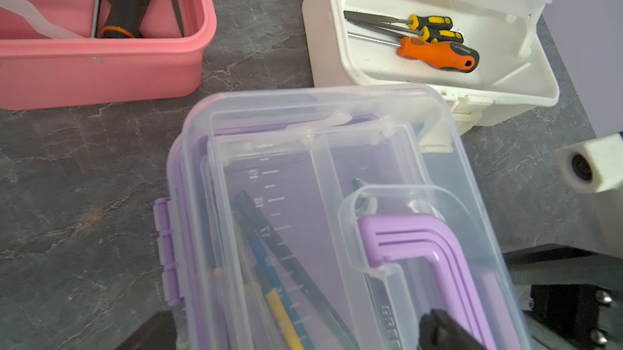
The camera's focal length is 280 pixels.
**How big is the gap between the gripper tips and the purple handle located at (398, 236)? Roughly is fine. Spell it out.**
Fifty-eight millimetres

